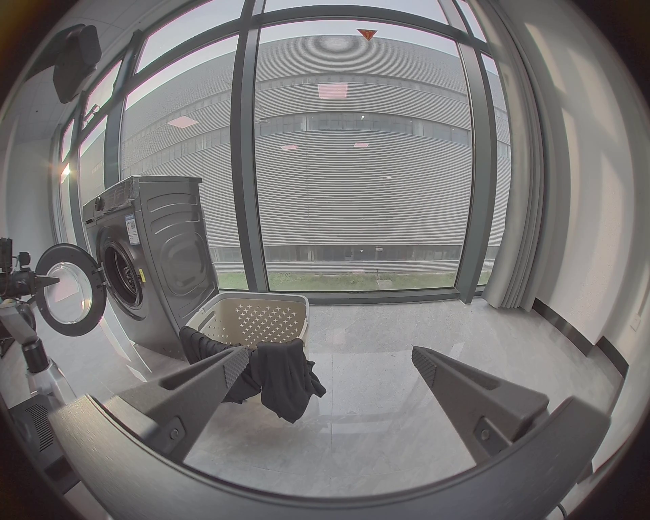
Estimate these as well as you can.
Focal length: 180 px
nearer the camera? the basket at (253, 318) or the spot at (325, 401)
the spot at (325, 401)

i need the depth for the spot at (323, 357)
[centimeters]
75.5 cm

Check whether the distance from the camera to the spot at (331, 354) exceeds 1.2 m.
no

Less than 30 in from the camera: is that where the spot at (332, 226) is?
no

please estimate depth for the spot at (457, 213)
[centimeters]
100.7 cm

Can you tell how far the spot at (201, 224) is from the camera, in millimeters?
771 mm

